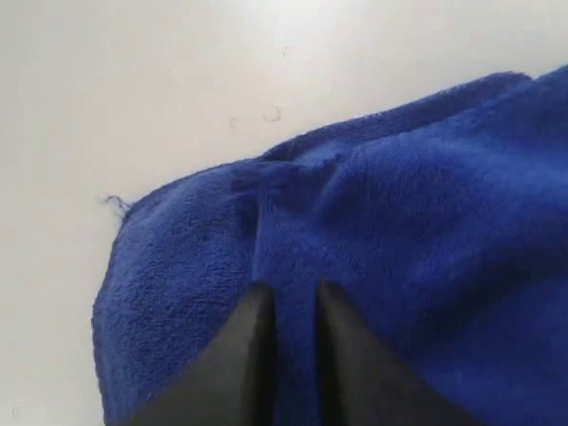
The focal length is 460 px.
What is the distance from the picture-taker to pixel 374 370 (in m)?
0.078

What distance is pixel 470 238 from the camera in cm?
11.4

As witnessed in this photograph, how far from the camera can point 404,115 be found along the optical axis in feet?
0.461

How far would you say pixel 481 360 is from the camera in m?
0.109

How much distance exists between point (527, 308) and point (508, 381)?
1.7cm

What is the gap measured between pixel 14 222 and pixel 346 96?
0.512 feet

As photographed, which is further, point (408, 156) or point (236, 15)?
point (236, 15)

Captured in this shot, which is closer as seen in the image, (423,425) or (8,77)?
(423,425)

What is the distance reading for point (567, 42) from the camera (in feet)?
0.569

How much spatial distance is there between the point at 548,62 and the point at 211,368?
0.167 m

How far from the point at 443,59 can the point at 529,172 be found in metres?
0.085

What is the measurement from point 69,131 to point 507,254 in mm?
194

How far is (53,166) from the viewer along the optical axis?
21.5cm

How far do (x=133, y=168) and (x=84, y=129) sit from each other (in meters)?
0.036

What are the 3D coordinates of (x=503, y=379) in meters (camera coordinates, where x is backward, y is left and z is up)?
(-0.106, -0.048, -0.037)

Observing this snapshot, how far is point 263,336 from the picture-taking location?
92mm

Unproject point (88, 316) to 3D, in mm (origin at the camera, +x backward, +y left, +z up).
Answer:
(-186, 76, -40)

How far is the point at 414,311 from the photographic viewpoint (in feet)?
0.379

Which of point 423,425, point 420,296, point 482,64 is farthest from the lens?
point 482,64

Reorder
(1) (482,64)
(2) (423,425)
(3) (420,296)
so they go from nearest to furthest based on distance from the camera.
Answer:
(2) (423,425), (3) (420,296), (1) (482,64)

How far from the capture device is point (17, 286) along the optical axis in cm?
20.0

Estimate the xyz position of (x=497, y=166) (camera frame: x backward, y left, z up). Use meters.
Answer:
(-0.117, -0.054, 0.012)

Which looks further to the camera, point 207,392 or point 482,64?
point 482,64
